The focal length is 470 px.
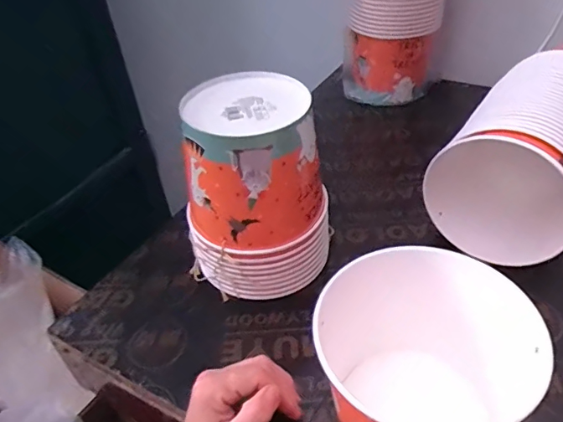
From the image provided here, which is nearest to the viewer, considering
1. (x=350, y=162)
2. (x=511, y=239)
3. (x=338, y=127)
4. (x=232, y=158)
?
(x=232, y=158)

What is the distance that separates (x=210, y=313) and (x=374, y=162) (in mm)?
361

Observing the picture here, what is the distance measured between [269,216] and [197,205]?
8.3cm

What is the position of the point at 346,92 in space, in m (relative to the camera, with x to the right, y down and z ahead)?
(0.126, -0.230, 0.911)

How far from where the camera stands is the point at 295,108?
0.459 meters

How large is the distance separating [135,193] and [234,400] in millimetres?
1229

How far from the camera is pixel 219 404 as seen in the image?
36.7 cm

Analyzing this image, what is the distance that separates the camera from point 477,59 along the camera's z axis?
0.884 m

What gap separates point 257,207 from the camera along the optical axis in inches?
18.37

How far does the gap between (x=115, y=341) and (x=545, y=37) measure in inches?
32.68

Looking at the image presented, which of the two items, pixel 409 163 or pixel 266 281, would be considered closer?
pixel 266 281

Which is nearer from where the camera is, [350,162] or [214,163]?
[214,163]

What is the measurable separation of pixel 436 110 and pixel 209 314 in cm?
56.9

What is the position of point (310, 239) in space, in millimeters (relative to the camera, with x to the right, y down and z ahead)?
(33, 32, 532)

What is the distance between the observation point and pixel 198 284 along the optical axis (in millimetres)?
576

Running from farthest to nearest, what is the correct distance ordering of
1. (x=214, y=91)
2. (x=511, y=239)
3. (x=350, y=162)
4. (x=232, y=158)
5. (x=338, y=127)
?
(x=338, y=127) > (x=350, y=162) > (x=511, y=239) > (x=214, y=91) > (x=232, y=158)

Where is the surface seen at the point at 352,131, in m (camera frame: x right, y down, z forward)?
(0.124, -0.139, 0.821)

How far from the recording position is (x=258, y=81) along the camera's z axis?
51.1 cm

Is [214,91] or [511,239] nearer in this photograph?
[214,91]

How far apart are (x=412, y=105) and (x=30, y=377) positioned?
88.0 centimetres

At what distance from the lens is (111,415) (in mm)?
625

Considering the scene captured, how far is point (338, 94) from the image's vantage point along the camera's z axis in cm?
91.8

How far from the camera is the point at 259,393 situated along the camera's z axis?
0.368 meters
